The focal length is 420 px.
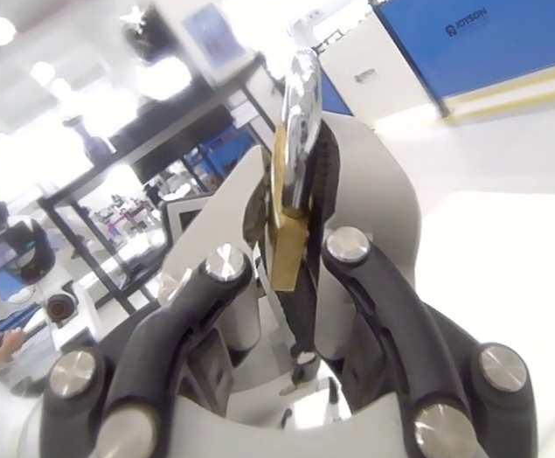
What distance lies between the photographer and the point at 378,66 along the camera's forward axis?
132.24 inches

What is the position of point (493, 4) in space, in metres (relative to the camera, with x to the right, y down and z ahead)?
(1.259, -1.292, 2.181)

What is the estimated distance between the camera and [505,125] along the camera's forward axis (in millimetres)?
2361

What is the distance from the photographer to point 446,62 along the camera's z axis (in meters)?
2.759

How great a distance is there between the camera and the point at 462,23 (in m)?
2.425

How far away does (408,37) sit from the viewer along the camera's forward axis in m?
2.873

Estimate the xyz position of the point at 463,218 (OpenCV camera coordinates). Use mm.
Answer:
(298, -17, 665)

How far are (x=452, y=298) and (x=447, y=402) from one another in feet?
1.677

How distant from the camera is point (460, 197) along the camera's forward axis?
2.390 feet

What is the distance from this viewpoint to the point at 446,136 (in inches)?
114.29

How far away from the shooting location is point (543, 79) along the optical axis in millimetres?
2305

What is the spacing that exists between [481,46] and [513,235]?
8.033ft

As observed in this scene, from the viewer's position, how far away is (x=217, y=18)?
3066mm

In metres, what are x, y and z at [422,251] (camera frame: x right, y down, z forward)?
(0.232, 0.034, 0.679)
